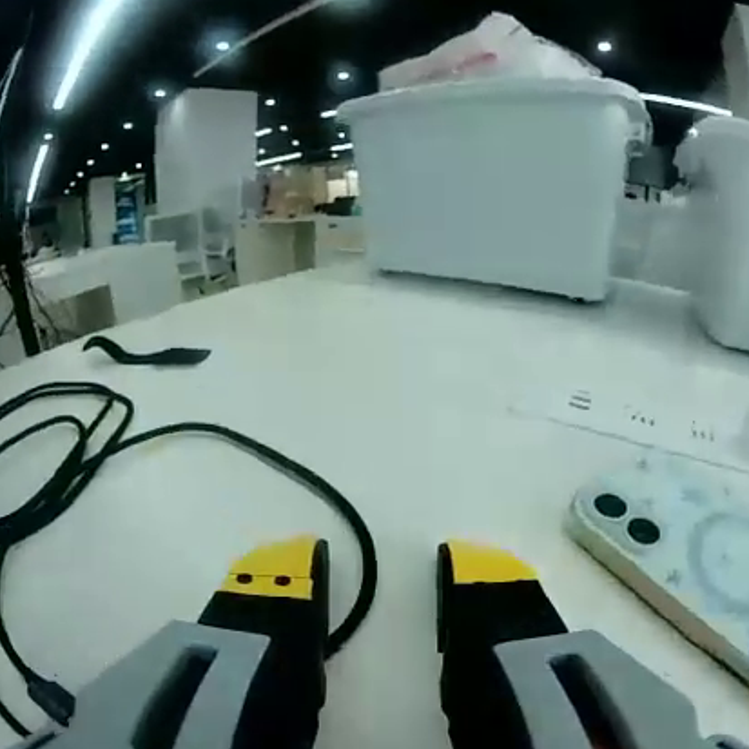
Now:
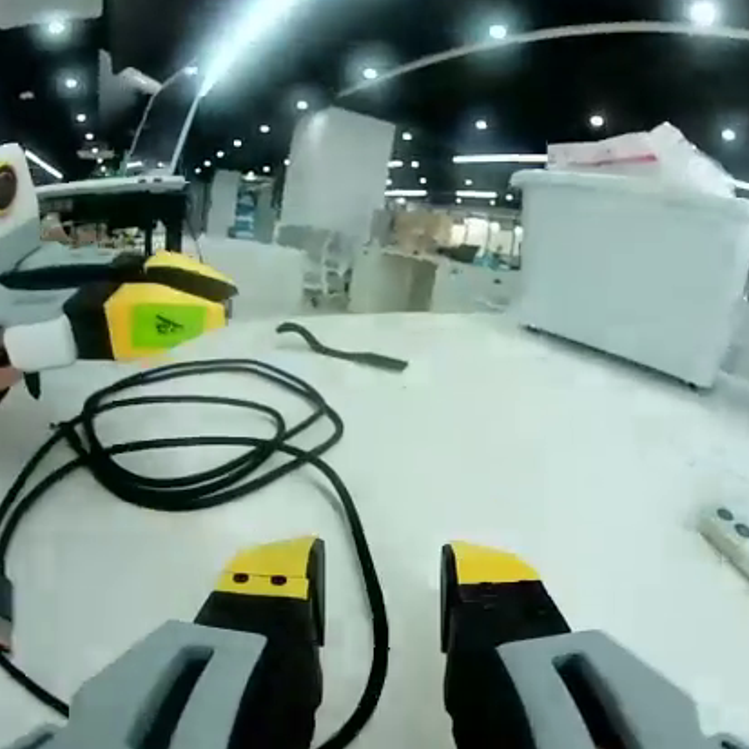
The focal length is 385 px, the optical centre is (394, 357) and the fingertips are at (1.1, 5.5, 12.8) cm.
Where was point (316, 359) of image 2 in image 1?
[119, 371]
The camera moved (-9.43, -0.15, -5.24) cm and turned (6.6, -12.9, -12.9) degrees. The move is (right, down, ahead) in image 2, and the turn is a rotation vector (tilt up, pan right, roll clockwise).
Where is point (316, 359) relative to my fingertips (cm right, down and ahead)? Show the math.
Match in image 1: (119, 371)
Lens distortion: too large to triangulate
Depth by eye ≈ 35.3 cm
Right of the camera = (x - centre x) * depth / focal length = (316 - 394) * 35.3 / 385 = -7.2 cm
Down from the camera = (y - centre y) * depth / focal length = (359 - 357) * 35.3 / 385 = 0.2 cm
From the fingertips = (right, down, depth) - fingertips = (-7.2, 0.2, 35.3) - (1.1, 5.5, 12.8) = (-8.3, -5.3, 22.5) cm
Would closing now pinch that exact spot? no
